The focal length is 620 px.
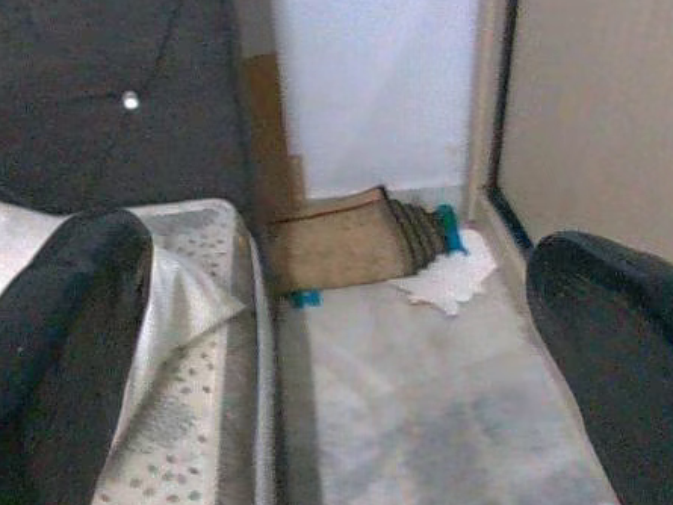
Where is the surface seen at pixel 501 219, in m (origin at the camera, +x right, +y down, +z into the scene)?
(0.328, -0.067, 1.247)

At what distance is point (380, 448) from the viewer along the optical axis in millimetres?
985

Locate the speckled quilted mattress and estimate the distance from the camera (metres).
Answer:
(170,483), 0.532 metres

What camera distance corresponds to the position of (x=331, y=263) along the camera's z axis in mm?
1222

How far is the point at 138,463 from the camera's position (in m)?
0.55

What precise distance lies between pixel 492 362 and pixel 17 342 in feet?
3.63

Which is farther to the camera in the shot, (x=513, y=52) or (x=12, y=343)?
(x=513, y=52)

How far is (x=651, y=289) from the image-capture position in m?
0.08

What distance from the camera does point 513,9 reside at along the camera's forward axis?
107.6cm

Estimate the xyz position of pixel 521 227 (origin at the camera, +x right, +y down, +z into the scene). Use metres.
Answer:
(0.353, -0.050, 1.203)

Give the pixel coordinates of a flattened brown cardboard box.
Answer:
(338, 245)

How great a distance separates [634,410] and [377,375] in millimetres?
1033

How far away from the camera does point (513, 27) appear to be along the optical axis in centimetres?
109.1

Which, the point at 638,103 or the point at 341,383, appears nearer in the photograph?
the point at 638,103

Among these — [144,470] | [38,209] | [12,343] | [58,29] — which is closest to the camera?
[12,343]

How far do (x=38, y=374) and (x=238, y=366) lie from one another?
1.951 feet

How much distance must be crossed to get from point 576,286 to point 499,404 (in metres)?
1.01

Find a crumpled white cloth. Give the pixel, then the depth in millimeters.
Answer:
(449, 283), 1241 millimeters

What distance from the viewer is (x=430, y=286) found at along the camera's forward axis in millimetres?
1236

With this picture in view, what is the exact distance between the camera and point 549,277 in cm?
9.8
